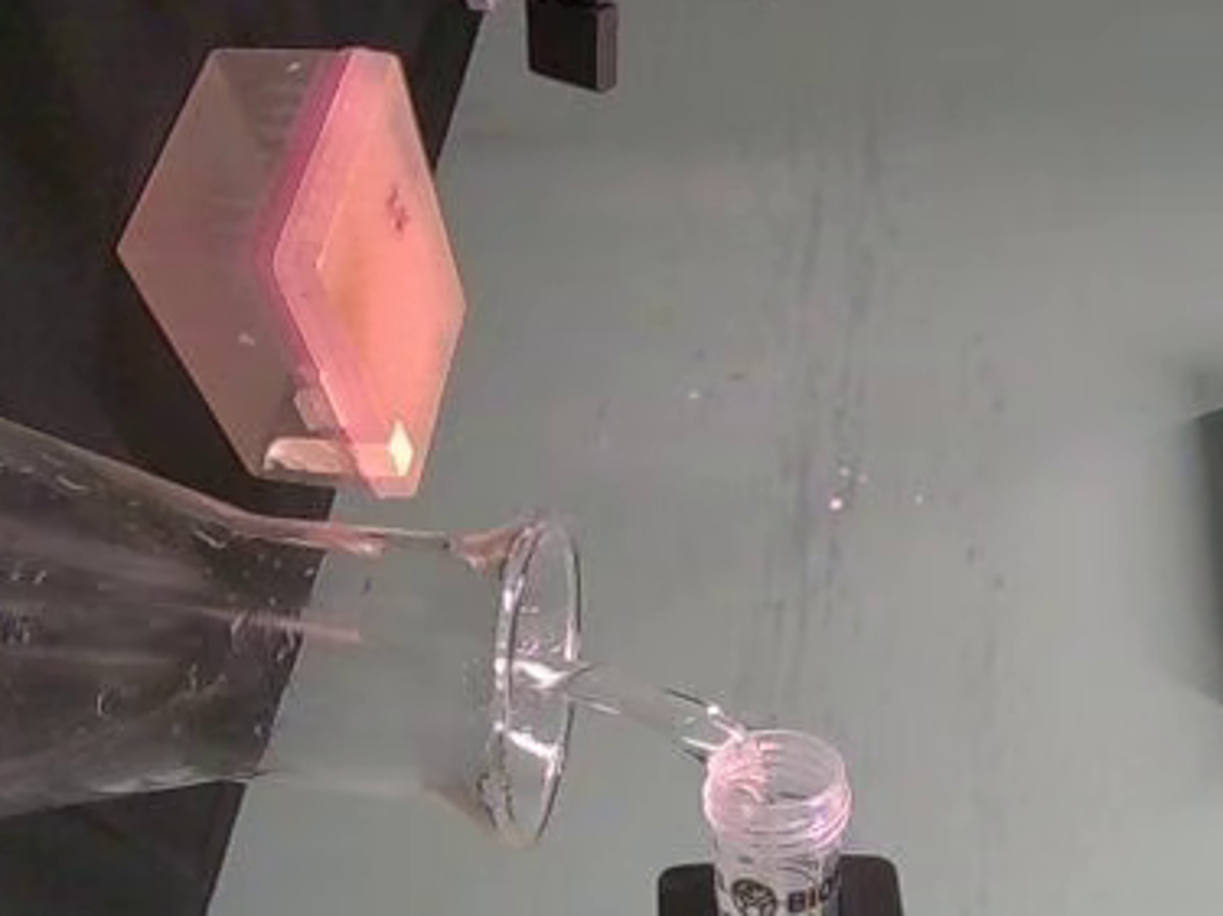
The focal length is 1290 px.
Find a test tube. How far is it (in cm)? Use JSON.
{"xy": [777, 800], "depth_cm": 14.6}
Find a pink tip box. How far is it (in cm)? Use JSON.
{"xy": [285, 239], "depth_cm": 32.5}
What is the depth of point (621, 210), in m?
1.004
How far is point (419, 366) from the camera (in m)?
0.408
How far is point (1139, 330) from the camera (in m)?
0.942
